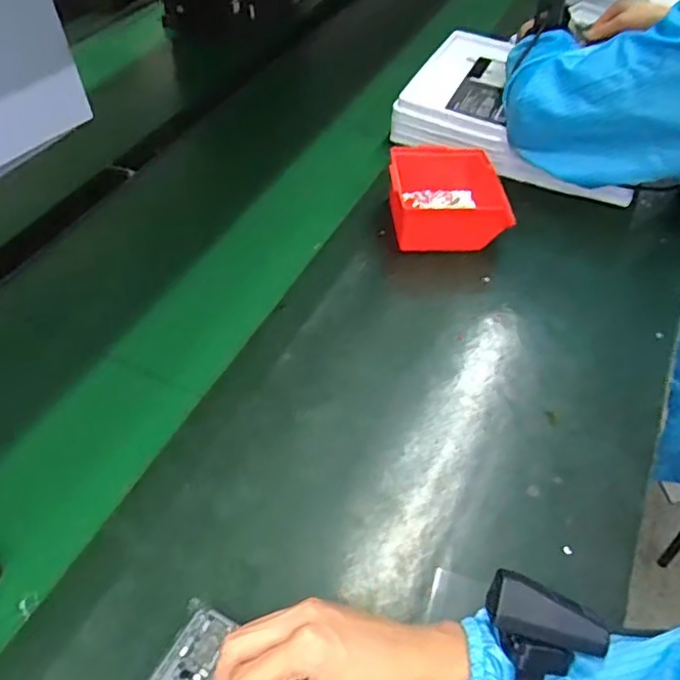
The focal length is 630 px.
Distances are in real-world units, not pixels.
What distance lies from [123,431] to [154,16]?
39.00 inches

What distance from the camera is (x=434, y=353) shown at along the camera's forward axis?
0.634 meters

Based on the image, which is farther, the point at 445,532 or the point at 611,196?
the point at 611,196

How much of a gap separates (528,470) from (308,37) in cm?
111.1

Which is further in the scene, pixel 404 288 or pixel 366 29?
pixel 366 29

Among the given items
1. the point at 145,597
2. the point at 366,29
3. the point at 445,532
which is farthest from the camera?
the point at 366,29

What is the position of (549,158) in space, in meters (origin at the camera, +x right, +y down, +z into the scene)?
(0.265, -0.230, 0.798)

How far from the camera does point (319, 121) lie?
1119mm

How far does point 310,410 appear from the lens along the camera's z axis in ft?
1.931

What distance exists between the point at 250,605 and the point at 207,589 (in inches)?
1.44

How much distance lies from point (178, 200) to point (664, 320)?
0.630 meters

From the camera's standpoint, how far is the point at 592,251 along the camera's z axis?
2.433ft

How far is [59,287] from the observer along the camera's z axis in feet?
2.400

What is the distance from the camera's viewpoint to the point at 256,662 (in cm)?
36.9

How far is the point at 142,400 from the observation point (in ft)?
1.979

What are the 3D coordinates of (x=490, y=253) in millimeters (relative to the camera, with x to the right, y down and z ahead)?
(178, -103, 747)

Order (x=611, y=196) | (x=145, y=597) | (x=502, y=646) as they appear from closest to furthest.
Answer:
(x=502, y=646) → (x=145, y=597) → (x=611, y=196)

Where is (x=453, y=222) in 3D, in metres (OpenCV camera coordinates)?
(0.133, -0.138, 0.741)

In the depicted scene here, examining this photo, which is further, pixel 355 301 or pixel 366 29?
pixel 366 29

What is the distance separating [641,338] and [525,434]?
0.201 m

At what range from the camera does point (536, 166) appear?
81.4 cm

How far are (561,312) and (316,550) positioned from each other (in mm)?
362

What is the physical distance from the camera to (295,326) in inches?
25.72
